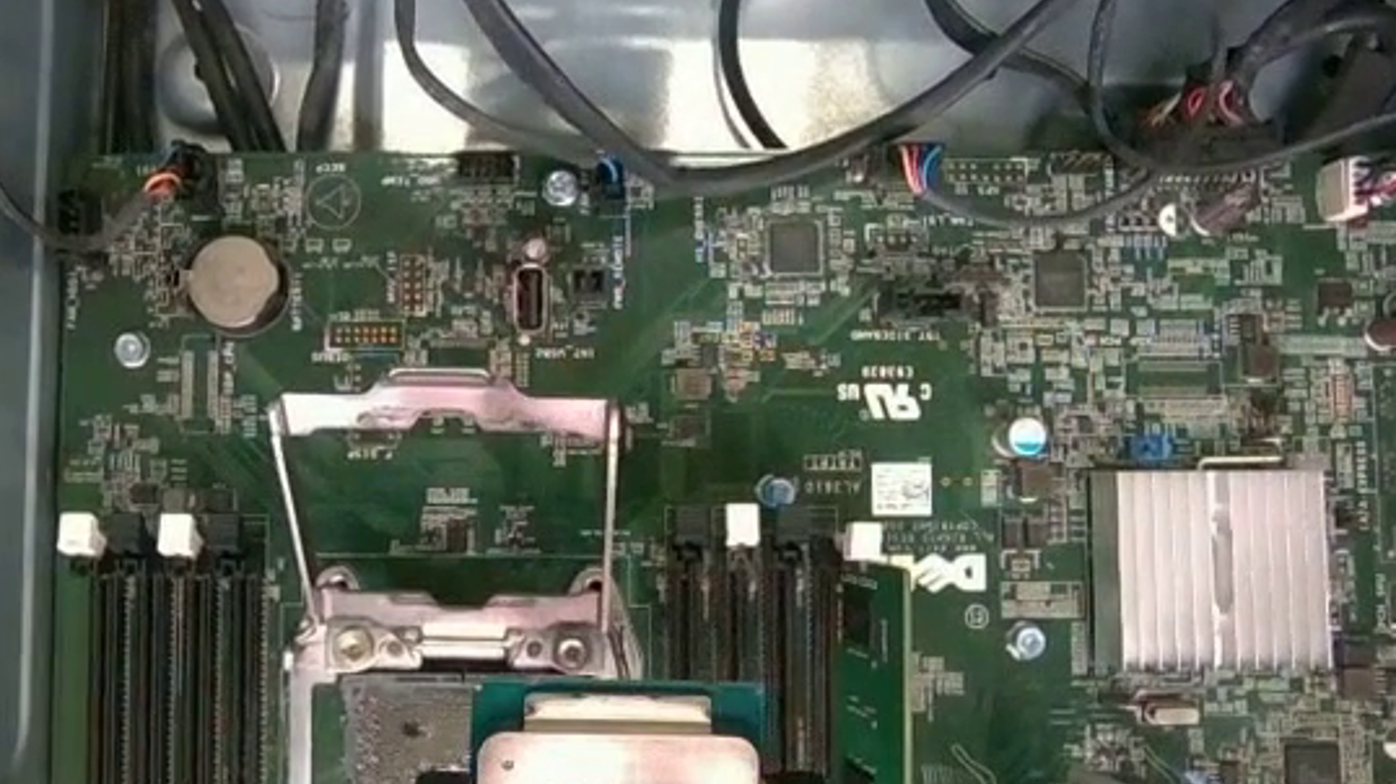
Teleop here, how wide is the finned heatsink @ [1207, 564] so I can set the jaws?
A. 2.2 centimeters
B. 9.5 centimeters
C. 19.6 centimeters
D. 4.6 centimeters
D
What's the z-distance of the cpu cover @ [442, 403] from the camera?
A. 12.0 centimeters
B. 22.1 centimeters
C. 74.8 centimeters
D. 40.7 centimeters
B
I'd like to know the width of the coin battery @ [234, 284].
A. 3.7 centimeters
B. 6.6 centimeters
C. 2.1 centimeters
C
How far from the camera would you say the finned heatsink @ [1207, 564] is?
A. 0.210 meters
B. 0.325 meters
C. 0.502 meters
A
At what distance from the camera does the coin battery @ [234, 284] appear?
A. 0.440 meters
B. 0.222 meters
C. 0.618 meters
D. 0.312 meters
B
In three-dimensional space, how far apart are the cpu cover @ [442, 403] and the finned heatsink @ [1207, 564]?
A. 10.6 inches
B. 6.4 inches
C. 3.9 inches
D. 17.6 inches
B
